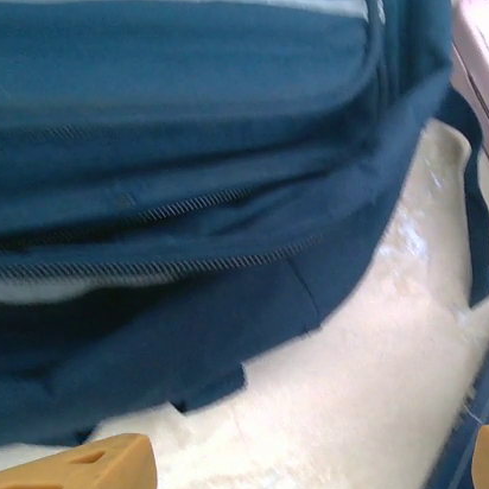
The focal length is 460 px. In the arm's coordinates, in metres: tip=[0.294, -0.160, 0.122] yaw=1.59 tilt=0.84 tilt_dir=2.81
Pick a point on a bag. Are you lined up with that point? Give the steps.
Bag: at (145, 177)
Spot straight below the gripper: (213, 441)
Error right in the picture ≈ -0.038 m
Error up in the picture ≈ 0.080 m
Picture right, in the arm's axes = (cos(yaw), sin(yaw)) = (cos(1.59), sin(1.59)) = (-0.019, 1.000)
Picture up, in the arm's axes = (-sin(yaw), cos(yaw)) = (-1.000, -0.019)
Move = error right × picture right + error up × picture up = -0.038 × (-0.019, 1.000) + 0.080 × (-1.000, -0.019) = (-0.079, -0.040) m
New position = tip + move = (0.294, -0.160) + (-0.079, -0.040) = (0.215, -0.200) m
Length of the move = √((-0.079)² + (-0.040)²) = 0.089 m
Lined up (within 0.02 m)? 0.089 ≥ 0.02, so no
